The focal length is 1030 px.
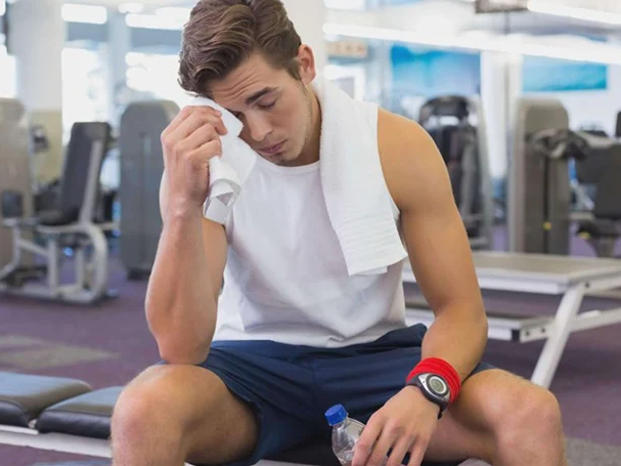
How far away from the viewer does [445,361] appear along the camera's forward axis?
60.7 inches

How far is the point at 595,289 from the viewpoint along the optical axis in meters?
3.67

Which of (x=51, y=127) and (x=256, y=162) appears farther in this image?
(x=51, y=127)

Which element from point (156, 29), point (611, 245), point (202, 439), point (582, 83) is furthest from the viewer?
point (582, 83)

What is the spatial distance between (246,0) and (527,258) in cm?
282

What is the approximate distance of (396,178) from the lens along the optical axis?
1691 millimetres

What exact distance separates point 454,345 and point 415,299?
2.51 meters

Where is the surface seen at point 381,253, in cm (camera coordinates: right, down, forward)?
(11, 3, 163)

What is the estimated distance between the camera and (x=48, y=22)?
414 inches

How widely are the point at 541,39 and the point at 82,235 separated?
11.6 m

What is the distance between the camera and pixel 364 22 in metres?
13.3

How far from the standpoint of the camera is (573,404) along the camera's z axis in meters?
3.41

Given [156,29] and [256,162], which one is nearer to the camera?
[256,162]

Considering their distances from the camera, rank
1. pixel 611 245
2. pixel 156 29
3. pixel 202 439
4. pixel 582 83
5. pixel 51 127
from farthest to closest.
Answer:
1. pixel 582 83
2. pixel 156 29
3. pixel 51 127
4. pixel 611 245
5. pixel 202 439

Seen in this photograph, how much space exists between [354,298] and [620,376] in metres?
2.40

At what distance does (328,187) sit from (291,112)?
147 mm

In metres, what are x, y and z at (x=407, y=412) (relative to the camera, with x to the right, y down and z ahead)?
(0.14, 0.25, 1.45)

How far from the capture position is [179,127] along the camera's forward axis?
153cm

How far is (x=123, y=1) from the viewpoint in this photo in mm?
11424

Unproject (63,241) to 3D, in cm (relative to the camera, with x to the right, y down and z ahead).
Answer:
(-145, 5, 614)

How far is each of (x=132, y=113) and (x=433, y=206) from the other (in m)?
5.48

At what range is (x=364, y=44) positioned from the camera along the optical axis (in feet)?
42.9
